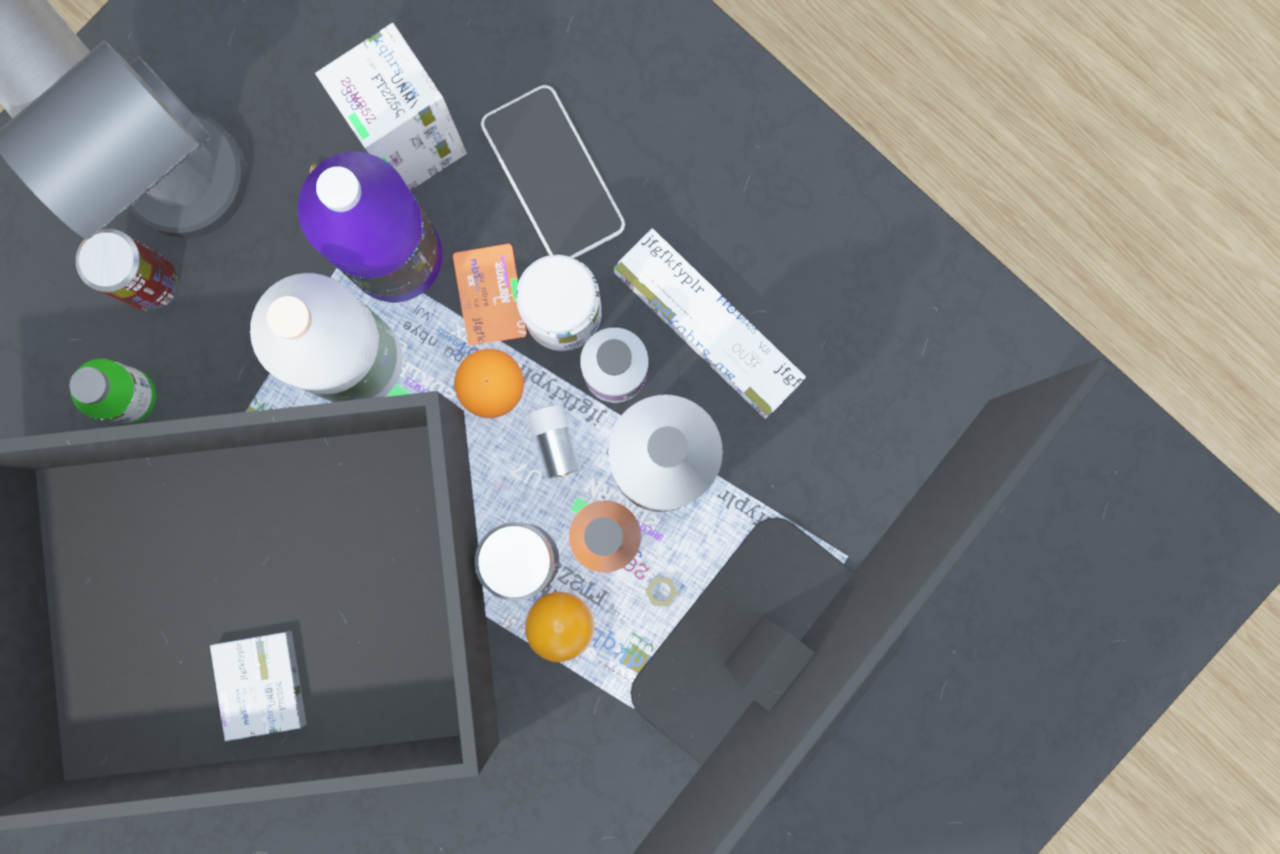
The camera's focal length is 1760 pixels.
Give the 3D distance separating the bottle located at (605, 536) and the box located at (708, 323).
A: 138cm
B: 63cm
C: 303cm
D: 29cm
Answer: D: 29cm
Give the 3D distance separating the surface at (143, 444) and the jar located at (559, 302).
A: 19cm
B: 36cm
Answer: B: 36cm
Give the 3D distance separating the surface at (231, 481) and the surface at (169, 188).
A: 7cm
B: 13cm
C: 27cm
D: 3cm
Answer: C: 27cm
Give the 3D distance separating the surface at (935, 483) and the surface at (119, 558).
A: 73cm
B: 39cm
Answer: A: 73cm
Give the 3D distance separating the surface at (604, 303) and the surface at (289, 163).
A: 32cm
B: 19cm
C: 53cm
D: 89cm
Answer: A: 32cm
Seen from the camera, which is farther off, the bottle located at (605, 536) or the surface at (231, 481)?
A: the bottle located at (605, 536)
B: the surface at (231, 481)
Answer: B: the surface at (231, 481)
